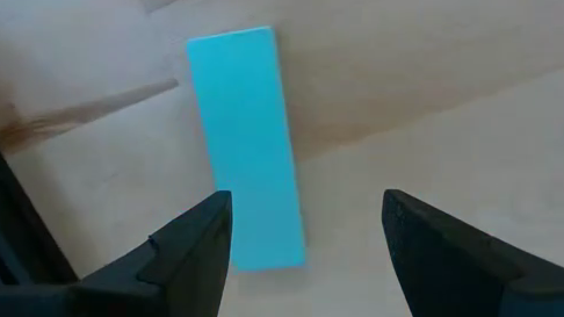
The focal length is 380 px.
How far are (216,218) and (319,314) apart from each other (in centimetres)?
12.0

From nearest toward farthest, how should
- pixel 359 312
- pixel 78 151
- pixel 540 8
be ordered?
pixel 540 8
pixel 78 151
pixel 359 312

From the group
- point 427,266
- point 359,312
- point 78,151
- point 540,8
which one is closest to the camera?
point 427,266

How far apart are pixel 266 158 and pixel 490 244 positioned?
3.37 inches

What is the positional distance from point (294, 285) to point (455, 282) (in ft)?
0.378

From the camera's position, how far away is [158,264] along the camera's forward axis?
0.212 feet

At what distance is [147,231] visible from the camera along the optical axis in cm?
16.9

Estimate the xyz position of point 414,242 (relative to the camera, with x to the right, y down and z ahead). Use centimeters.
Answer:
(3.0, 1.9, 8.7)

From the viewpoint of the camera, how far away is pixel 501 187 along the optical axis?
16.0cm

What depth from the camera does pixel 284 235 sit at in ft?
0.501

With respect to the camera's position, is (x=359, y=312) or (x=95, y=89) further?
(x=359, y=312)

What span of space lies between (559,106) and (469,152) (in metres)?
0.038

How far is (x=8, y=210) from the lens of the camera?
0.160 metres

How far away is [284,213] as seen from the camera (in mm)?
150

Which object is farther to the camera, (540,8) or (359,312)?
(359,312)

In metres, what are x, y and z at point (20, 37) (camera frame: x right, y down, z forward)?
(-0.100, -0.046, 0.140)

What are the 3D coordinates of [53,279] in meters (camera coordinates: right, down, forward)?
(-0.105, 0.056, 0.172)

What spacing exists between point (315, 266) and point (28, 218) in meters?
0.128

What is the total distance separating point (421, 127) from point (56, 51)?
0.146 meters

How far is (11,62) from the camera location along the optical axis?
0.143m

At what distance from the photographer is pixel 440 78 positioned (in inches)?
5.68

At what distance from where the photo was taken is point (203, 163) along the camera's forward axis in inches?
6.18

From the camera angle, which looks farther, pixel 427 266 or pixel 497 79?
pixel 497 79
